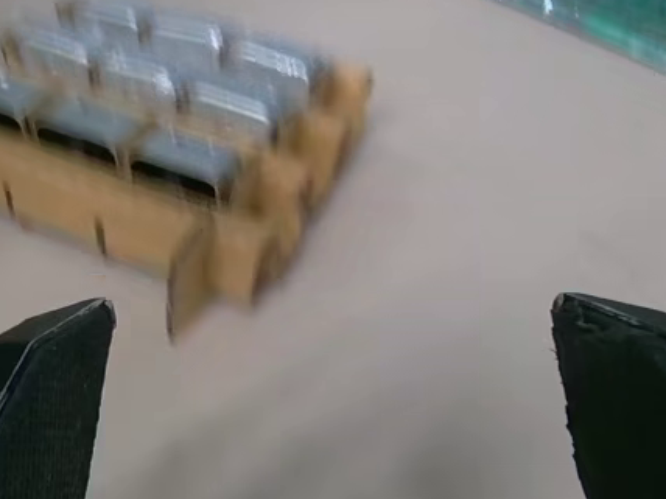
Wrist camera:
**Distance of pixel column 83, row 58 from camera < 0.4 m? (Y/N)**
Y.

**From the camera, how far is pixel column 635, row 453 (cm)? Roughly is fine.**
~8 cm.

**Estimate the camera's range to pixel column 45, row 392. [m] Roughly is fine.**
~0.07 m.

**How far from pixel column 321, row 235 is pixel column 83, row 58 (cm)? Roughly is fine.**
~14 cm.

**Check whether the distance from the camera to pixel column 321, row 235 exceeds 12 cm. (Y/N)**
Y.

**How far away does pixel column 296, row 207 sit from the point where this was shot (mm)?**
~263 mm.

